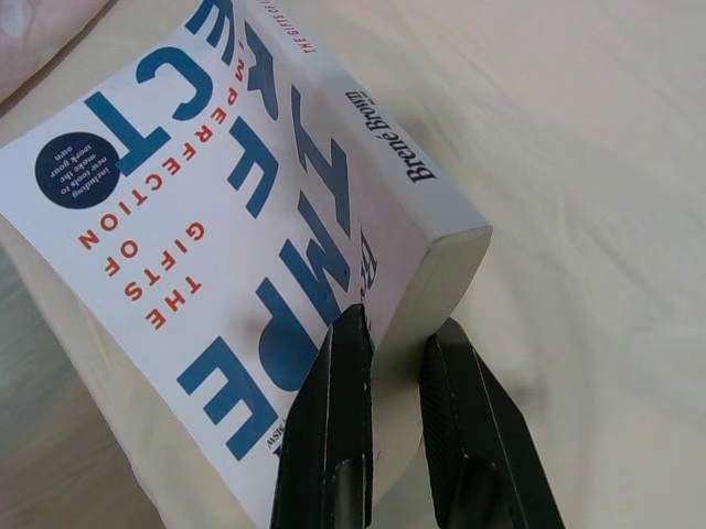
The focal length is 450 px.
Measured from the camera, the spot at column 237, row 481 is 12 centimeters away.
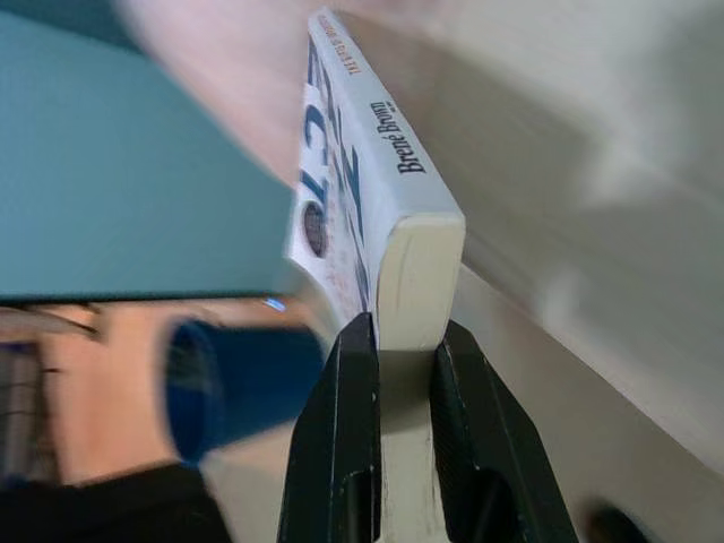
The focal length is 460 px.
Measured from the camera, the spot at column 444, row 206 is 7 centimeters away.
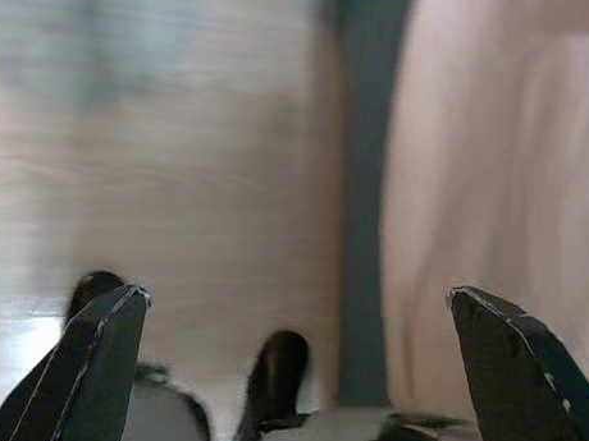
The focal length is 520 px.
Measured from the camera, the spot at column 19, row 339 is 57 centimeters away.
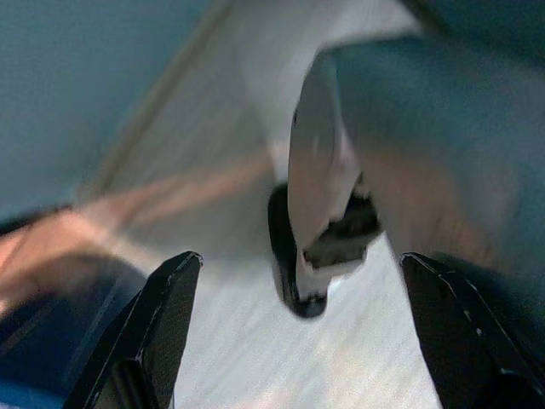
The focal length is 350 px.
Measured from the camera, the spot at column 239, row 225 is 50 centimeters away.
